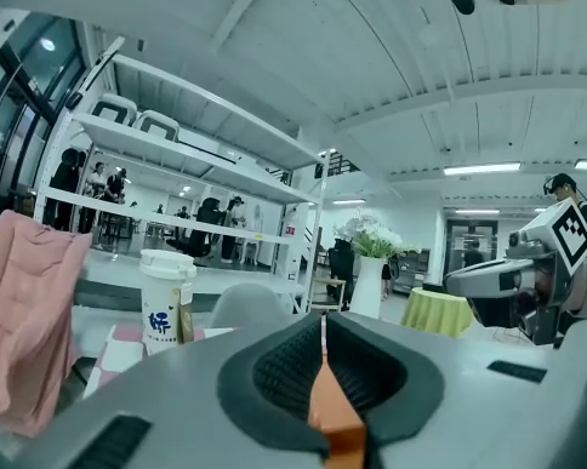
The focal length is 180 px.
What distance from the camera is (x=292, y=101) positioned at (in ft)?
6.789

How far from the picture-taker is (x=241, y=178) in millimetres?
1394

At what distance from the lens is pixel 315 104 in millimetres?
2254

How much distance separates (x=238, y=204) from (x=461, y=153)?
14.651 ft

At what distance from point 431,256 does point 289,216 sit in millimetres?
4026

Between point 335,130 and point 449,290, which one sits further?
point 335,130

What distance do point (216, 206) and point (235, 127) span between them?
4.546 ft

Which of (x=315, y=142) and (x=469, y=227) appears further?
(x=469, y=227)

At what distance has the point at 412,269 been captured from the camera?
419.8cm

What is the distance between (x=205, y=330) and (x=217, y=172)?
3.923ft

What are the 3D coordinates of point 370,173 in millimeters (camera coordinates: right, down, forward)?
(1534, -1230, 3356)

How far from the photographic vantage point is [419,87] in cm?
140.4

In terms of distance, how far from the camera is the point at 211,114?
1.243 m

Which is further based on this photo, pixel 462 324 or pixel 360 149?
pixel 360 149

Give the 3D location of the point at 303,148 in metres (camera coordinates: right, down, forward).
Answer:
(0.080, -0.793, 1.584)

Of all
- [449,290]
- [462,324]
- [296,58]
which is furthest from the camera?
[296,58]

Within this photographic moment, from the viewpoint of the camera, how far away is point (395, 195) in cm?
428.9

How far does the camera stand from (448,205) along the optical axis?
402.8 centimetres

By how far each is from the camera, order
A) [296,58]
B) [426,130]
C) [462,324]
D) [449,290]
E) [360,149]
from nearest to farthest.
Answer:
[449,290] < [462,324] < [296,58] < [426,130] < [360,149]

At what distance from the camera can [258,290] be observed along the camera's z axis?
2.693ft

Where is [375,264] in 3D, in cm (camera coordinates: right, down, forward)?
(24.3, 9.4, 51.0)

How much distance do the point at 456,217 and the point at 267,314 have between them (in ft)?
19.358

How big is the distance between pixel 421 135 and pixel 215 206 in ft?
10.665
